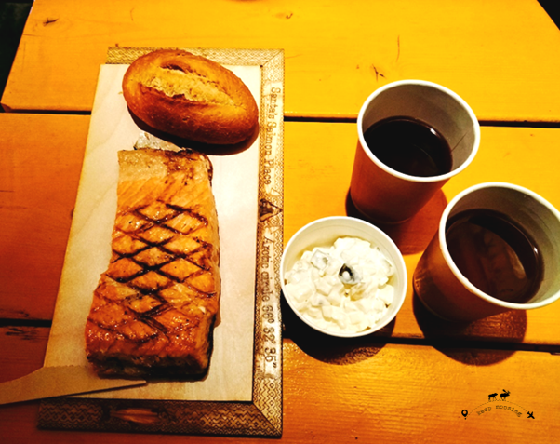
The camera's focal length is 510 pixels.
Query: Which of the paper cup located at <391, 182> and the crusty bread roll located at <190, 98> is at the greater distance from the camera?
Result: the crusty bread roll
